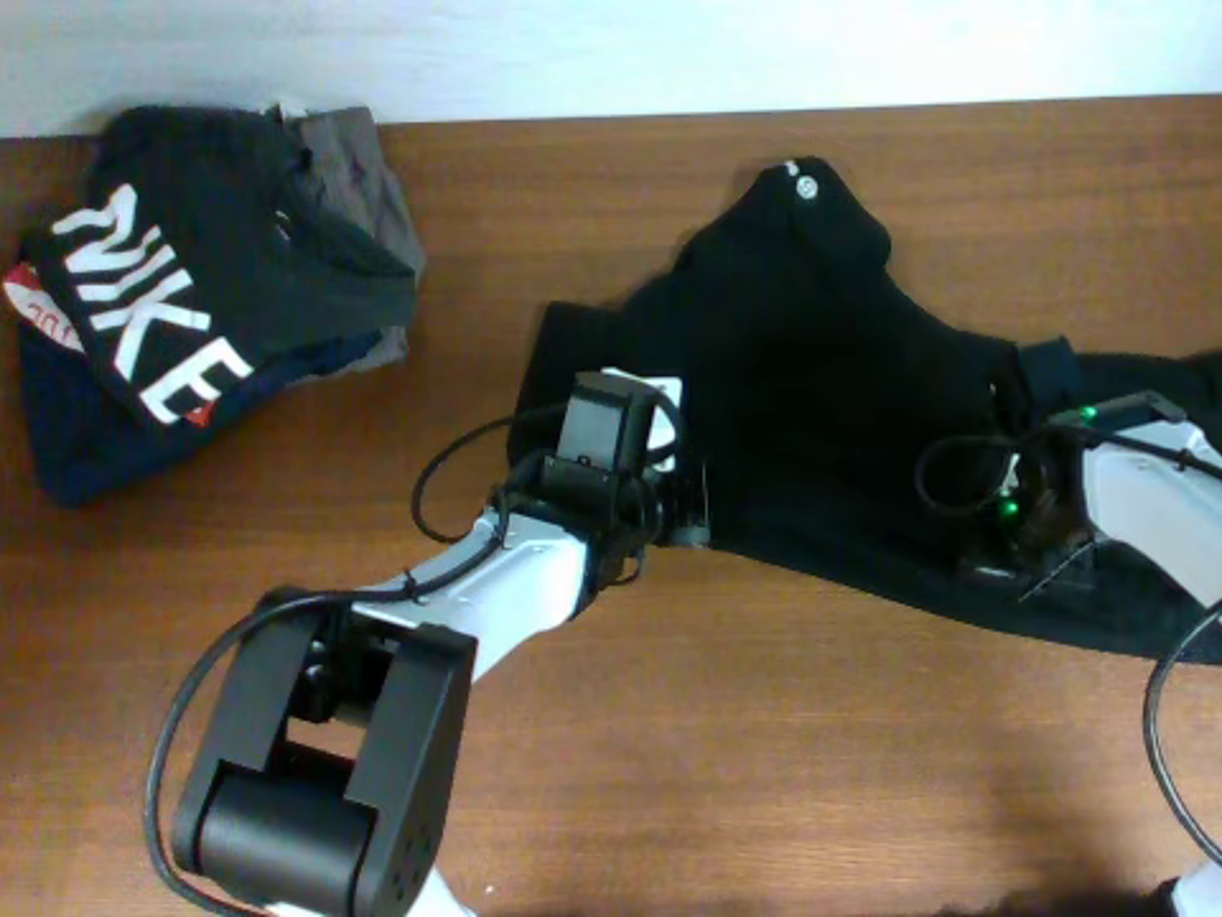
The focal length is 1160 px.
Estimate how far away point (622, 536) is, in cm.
72.9
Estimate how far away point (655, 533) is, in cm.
82.8
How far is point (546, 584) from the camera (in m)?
0.64
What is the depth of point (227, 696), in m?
0.48
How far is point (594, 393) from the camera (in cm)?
73.2
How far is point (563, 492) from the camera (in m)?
0.74
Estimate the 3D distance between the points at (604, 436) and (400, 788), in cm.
30.5
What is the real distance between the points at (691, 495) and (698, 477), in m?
0.01
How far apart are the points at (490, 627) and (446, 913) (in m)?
0.18
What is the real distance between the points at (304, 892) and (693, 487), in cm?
43.0
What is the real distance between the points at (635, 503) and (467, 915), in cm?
28.0
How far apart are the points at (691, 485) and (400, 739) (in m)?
0.40
